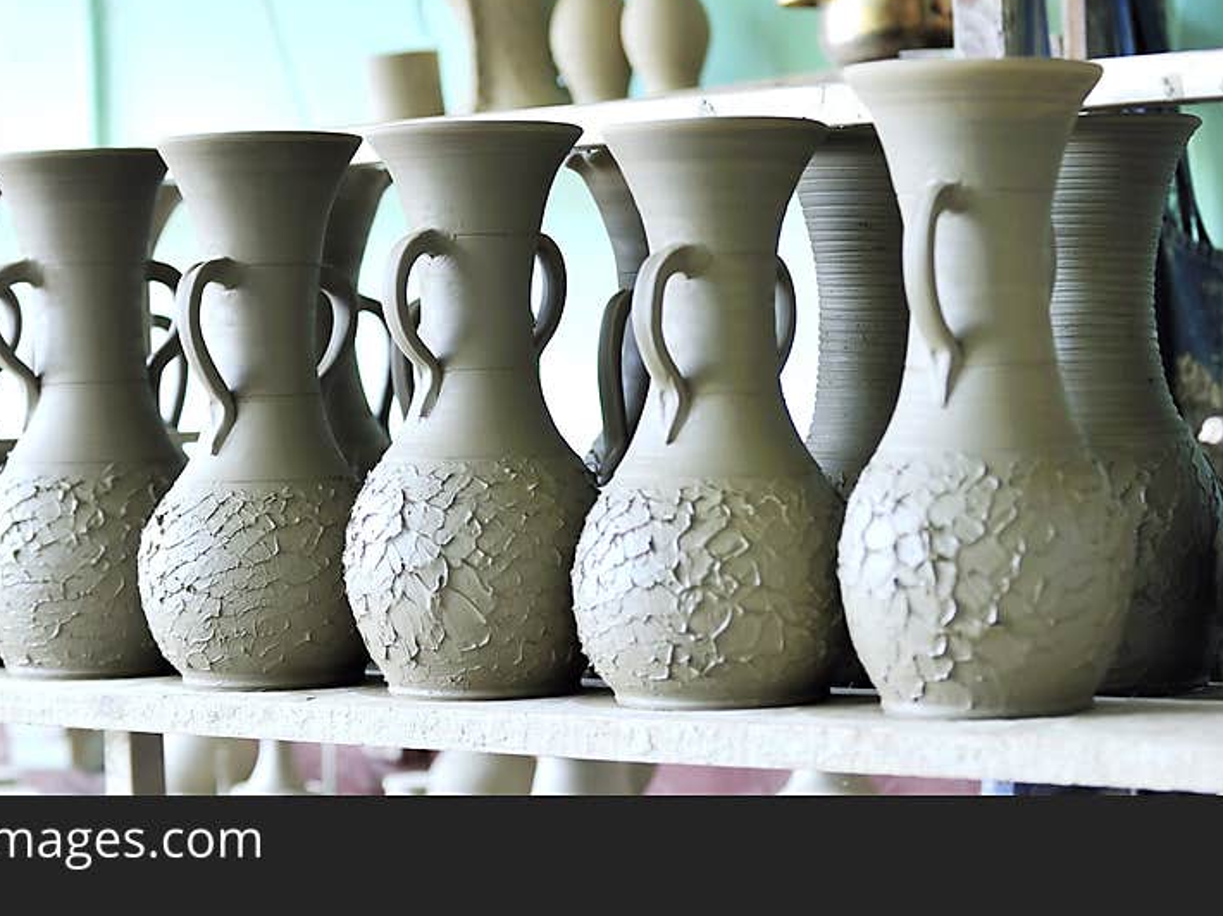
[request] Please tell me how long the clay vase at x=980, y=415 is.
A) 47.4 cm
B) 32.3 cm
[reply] B
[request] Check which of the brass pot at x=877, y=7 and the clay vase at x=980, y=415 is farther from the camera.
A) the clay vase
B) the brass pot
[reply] B
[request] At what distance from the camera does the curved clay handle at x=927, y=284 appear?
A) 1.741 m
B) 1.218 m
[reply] A
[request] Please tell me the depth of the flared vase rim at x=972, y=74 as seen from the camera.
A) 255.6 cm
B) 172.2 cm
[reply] B
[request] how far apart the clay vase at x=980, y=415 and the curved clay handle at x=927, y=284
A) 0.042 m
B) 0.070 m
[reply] B
